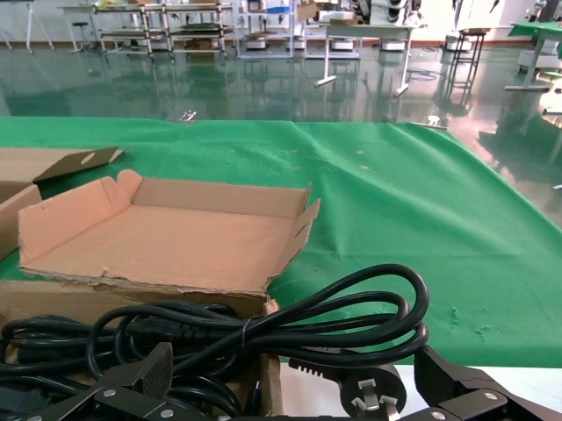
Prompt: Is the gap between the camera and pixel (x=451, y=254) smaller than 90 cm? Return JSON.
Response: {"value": true}

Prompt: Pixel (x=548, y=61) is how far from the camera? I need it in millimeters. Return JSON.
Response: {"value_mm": 3395}

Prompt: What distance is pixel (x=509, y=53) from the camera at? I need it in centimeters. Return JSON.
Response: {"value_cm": 438.5}

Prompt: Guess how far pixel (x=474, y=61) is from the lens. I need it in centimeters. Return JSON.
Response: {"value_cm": 393.9}

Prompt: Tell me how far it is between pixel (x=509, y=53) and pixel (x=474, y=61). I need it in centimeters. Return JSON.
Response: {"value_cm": 89.3}

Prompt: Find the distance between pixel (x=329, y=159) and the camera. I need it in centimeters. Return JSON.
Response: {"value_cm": 56.3}

